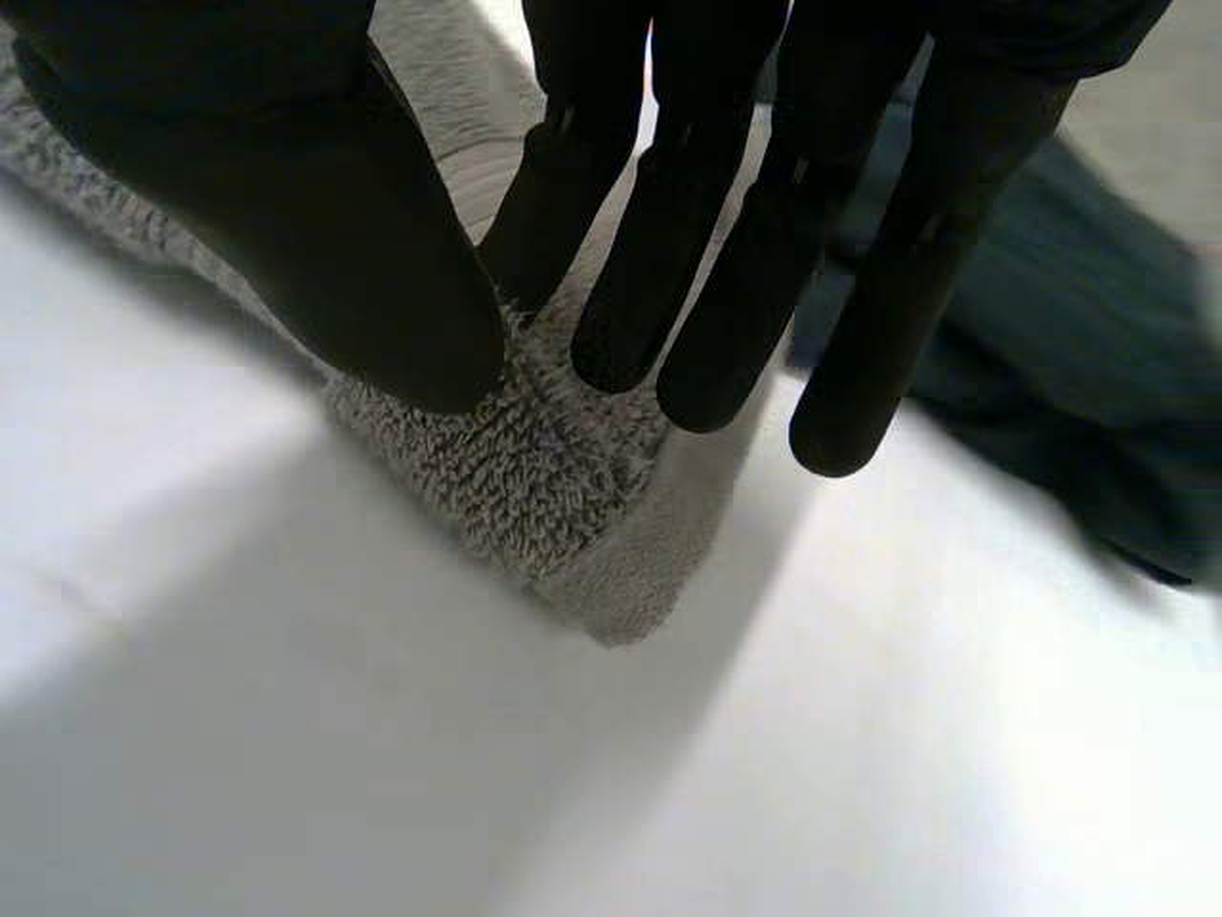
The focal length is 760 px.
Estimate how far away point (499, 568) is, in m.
0.135
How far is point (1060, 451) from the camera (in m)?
0.244
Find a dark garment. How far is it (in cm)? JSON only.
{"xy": [1072, 363], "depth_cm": 21.0}
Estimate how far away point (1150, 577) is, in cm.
24.7
